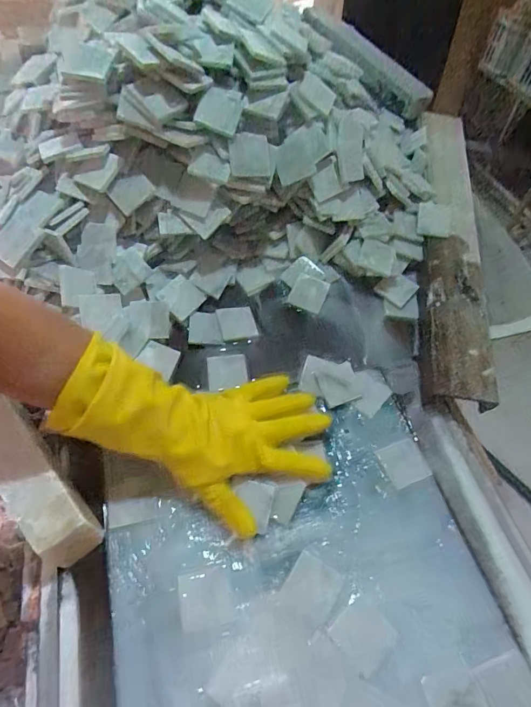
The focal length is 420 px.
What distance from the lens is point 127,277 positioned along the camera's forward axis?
550 millimetres

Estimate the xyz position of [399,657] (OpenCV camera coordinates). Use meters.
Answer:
(0.123, 0.279, 0.382)

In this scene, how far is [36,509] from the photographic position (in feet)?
1.305

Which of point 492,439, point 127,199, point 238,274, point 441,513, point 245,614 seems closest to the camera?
point 245,614

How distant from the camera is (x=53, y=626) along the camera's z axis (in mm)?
402

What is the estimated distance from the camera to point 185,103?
474 mm

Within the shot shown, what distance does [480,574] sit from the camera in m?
0.426

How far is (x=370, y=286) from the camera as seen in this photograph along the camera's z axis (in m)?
0.595

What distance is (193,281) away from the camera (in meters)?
0.583

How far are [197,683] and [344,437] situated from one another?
0.284 meters

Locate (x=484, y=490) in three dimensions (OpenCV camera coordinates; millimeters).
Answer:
(255, 160, 484)

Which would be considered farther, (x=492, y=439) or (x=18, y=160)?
(x=492, y=439)

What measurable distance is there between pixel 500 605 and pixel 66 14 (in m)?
0.863

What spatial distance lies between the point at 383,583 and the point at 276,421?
0.197 meters

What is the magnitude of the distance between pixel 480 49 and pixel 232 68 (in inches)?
34.73

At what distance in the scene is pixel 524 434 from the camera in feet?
4.031

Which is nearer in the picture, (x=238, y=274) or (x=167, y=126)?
(x=167, y=126)

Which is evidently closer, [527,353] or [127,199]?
[127,199]

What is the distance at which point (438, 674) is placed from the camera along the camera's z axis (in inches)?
14.75

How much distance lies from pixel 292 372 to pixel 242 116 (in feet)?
1.046

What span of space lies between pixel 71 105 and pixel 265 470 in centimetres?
47.3

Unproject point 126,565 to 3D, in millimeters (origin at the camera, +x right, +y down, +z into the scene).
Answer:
(-142, 216, 424)

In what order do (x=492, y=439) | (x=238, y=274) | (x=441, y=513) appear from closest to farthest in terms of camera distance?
(x=441, y=513) → (x=238, y=274) → (x=492, y=439)
